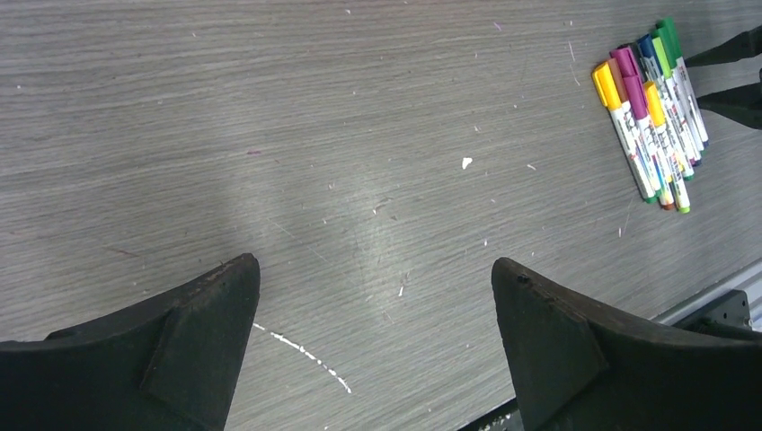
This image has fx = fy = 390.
**from the fingertips, is the yellow cap @ (x=607, y=87) under 42 centimetres away
A: No
B: Yes**
B

**State the lateral offset of the purple-pink cap @ (x=624, y=63) with respect to the gripper tips.
A: left 22.4 centimetres
B: right 22.4 centimetres**
B

**Forward distance along the approach axis, fingertips to the green cap @ (x=667, y=36)?
A: 20.5 centimetres
B: 42.3 centimetres
C: 60.7 centimetres
D: 29.5 centimetres**
D

**what's the side-to-side gap from the fingers to the green cap @ (x=667, y=36)
A: right 28.2 centimetres
B: left 28.2 centimetres**
A

**Camera distance of the purple-pink cap @ (x=624, y=63)?
A: 34.8 centimetres
B: 64.5 centimetres**
A

